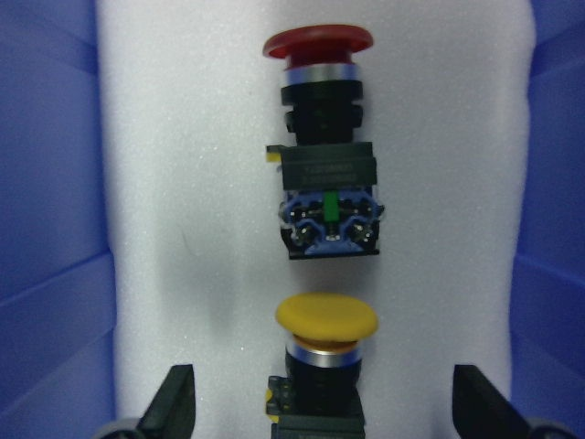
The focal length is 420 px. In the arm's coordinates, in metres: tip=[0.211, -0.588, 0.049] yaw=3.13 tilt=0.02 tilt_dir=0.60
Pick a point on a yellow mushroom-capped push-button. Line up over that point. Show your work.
Yellow mushroom-capped push-button: at (326, 335)
Where the gripper would land: (327, 372)
Gap right in the image ≈ -0.001 m
Gap up in the image ≈ 0.018 m
Image right, in the arm's axes = (cos(yaw), sin(yaw)) = (cos(3.13), sin(3.13)) = (-1.000, 0.012)
Image up, in the arm's axes = (-sin(yaw), cos(yaw)) = (-0.012, -1.000)
Move = gap right · image right + gap up · image up = -0.001 · (-1.000, 0.012) + 0.018 · (-0.012, -1.000) = (0.001, -0.018) m
Goal = tip + move = (0.211, -0.588) + (0.001, -0.018) = (0.212, -0.606) m
Length of the move = √(0.001² + (-0.018)²) = 0.018 m
Already lined up (within 0.02 m)? 0.018 < 0.02, so yes
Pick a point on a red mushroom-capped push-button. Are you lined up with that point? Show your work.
Red mushroom-capped push-button: at (321, 147)
Where the gripper would land: (327, 372)
Gap right in the image ≈ -0.003 m
Gap up in the image ≈ 0.085 m
Image right, in the arm's axes = (cos(yaw), sin(yaw)) = (cos(3.13), sin(3.13)) = (-1.000, 0.012)
Image up, in the arm's axes = (-sin(yaw), cos(yaw)) = (-0.012, -1.000)
Move = gap right · image right + gap up · image up = -0.003 · (-1.000, 0.012) + 0.085 · (-0.012, -1.000) = (0.002, -0.085) m
Goal = tip + move = (0.211, -0.588) + (0.002, -0.085) = (0.213, -0.673) m
Length of the move = √(0.002² + (-0.085)²) = 0.085 m
Lined up (within 0.02 m)? 0.085 ≥ 0.02, so no
